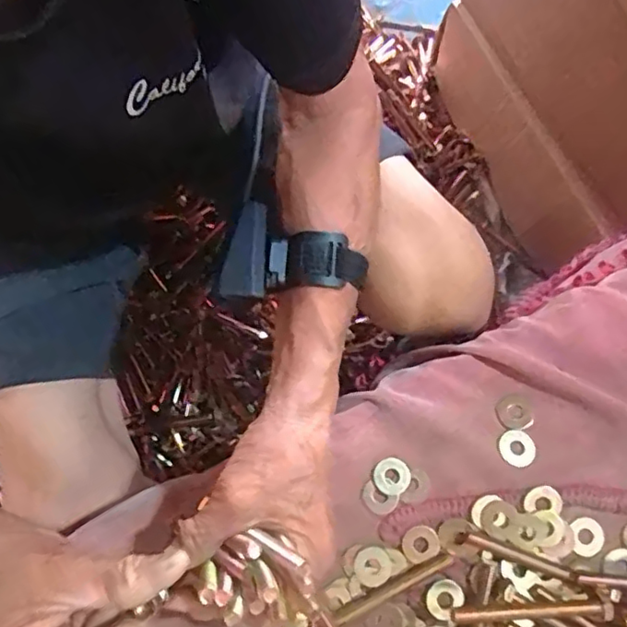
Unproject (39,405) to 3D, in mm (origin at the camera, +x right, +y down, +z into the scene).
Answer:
(-232, 78, 512)

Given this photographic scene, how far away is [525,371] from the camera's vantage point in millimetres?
424

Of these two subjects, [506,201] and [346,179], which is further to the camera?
[506,201]

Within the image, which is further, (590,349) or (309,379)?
(590,349)

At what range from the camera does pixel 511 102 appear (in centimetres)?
75.7

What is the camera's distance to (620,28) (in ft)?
1.760

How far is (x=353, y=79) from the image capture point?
392mm

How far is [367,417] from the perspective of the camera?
427 millimetres

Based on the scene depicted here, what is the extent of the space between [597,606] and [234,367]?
458 millimetres

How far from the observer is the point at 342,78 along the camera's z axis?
1.255 feet

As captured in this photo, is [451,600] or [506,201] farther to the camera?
[506,201]

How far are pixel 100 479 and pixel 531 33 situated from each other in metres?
0.625

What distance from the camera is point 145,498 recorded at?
1.443ft

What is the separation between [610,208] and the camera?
2.325ft

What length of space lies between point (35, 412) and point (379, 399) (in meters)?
0.292

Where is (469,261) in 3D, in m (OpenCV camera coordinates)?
(0.108, -0.036, 0.419)

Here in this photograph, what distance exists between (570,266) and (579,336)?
0.253m

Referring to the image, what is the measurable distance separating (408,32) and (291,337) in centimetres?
75.8

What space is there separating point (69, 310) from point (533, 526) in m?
0.429

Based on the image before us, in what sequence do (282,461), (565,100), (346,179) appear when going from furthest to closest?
(565,100) > (346,179) > (282,461)

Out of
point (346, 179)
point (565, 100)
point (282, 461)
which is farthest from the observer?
point (565, 100)

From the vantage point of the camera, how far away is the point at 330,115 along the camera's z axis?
0.395 metres

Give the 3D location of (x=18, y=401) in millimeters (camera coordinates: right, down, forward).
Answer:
(-246, 74, 507)
